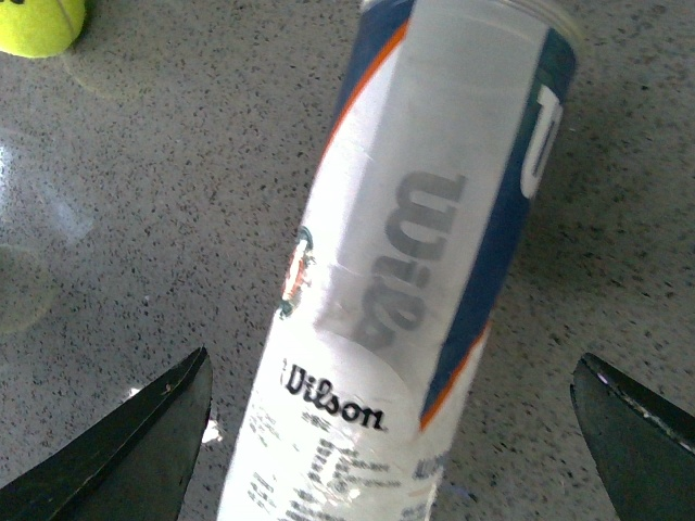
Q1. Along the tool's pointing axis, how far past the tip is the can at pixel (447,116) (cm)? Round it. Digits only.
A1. 4

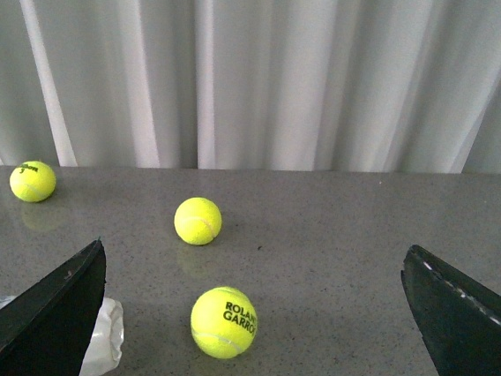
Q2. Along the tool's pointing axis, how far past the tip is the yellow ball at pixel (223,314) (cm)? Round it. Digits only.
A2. 15

